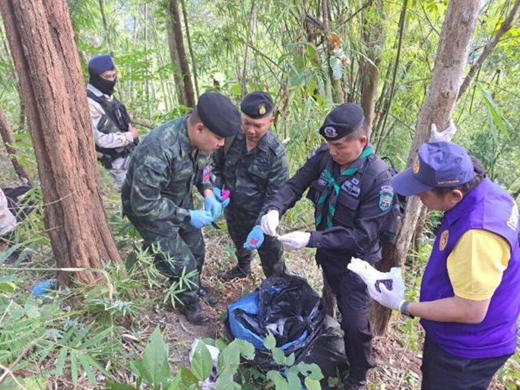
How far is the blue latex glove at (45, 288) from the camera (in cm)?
195.3
